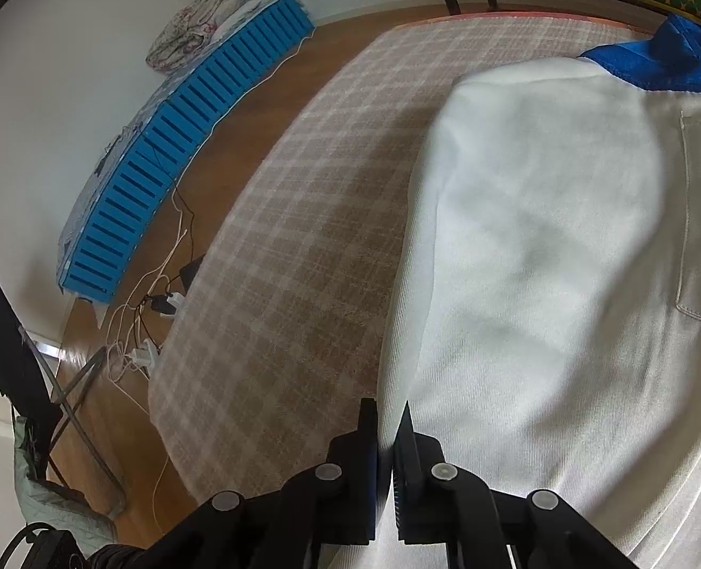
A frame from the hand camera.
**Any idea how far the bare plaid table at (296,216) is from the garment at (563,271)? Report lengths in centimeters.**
They're about 21.3 cm apart.

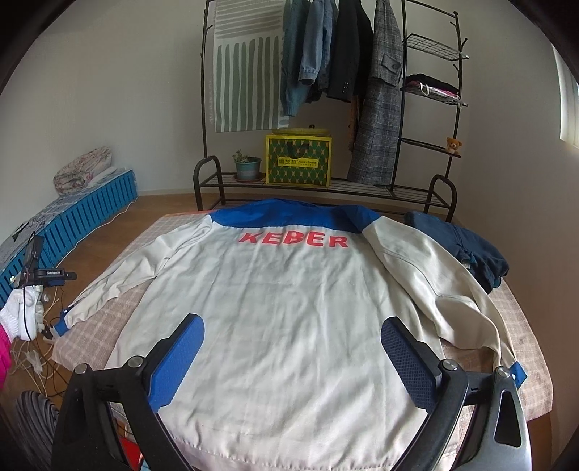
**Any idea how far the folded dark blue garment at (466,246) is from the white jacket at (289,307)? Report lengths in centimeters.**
They're about 47.8 cm apart.

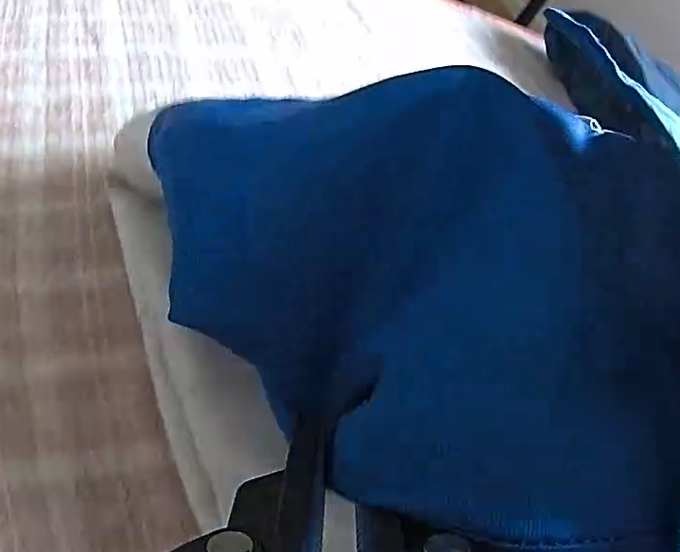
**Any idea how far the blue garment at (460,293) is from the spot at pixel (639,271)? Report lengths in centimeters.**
They're about 3.1 cm apart.

